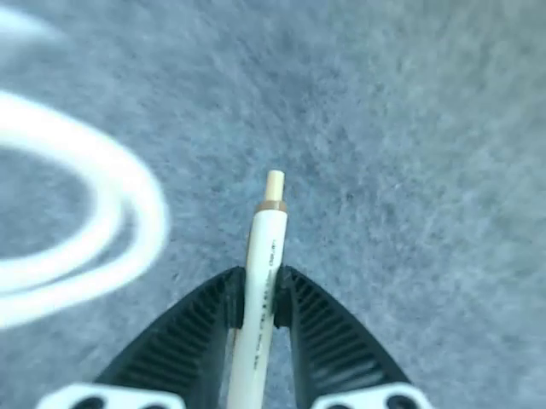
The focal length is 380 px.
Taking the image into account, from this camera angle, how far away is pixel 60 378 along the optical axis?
0.478ft

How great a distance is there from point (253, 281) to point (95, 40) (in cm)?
12.3

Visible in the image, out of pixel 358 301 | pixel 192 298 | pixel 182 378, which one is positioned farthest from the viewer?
pixel 358 301

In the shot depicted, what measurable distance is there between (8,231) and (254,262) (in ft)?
0.352

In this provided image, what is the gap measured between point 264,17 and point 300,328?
0.402ft

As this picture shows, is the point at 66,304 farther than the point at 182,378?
Yes

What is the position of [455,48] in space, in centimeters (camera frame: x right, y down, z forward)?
(6.6, -6.0, 14.8)

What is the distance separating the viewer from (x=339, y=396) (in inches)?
3.13

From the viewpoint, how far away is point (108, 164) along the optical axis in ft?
0.508

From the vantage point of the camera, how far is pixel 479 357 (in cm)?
13.5

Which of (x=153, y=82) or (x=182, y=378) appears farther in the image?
(x=153, y=82)

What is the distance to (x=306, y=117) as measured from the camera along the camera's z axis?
15.0 cm

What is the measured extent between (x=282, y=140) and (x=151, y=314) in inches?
3.28

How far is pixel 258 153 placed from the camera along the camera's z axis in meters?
0.150

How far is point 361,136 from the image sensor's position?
147 millimetres

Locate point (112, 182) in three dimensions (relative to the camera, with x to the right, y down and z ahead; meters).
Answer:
(-0.068, -0.009, 0.154)

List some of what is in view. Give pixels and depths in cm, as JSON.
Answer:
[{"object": "white pen", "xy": [263, 256], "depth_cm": 12.1}]

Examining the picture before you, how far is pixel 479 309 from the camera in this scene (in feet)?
0.450
